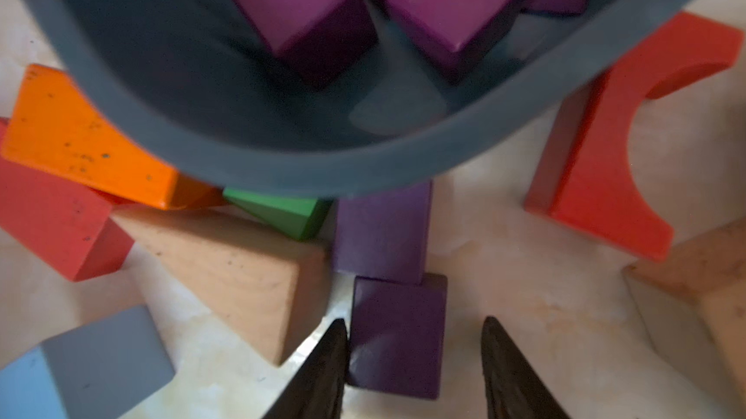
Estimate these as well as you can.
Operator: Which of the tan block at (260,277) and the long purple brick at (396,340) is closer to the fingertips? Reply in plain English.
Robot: The answer is the long purple brick.
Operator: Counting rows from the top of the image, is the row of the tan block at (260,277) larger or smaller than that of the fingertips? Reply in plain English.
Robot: The row number is smaller for the tan block at (260,277).
